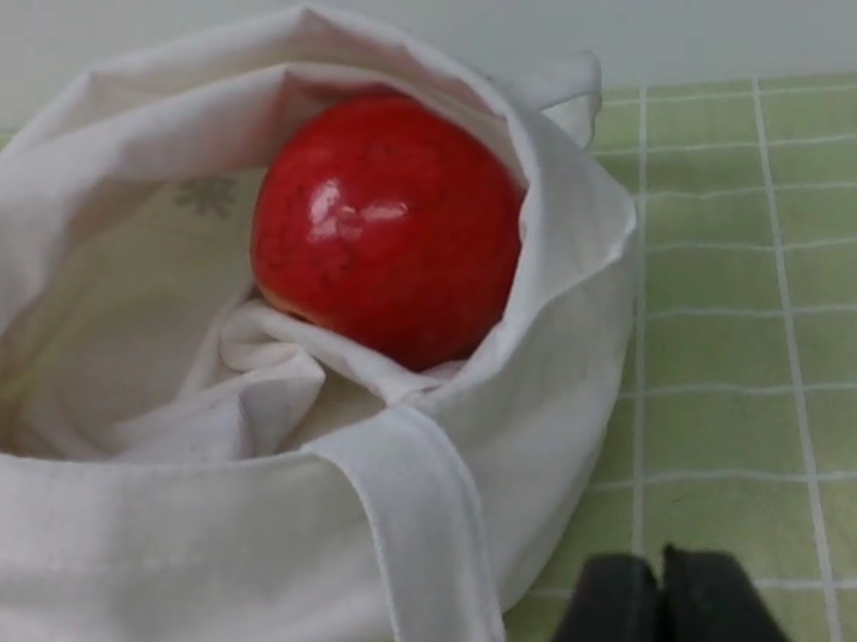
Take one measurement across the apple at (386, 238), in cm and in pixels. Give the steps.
Real size ≈ 7.0 cm
Edge pixels: (342, 335), (442, 117)
Apparent size = √((442 − 342)² + (335 − 117)²) = 240 px
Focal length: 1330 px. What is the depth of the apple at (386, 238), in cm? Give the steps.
Distance = focal length × real size ÷ apparent size = 1330 × 7.0 ÷ 240 = 38.8 cm
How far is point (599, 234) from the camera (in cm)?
35.3
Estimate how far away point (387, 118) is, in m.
0.392
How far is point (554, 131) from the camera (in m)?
0.372
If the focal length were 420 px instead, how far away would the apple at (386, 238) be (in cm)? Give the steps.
Distance = focal length × real size ÷ apparent size = 420 × 7.0 ÷ 240 = 12.2 cm
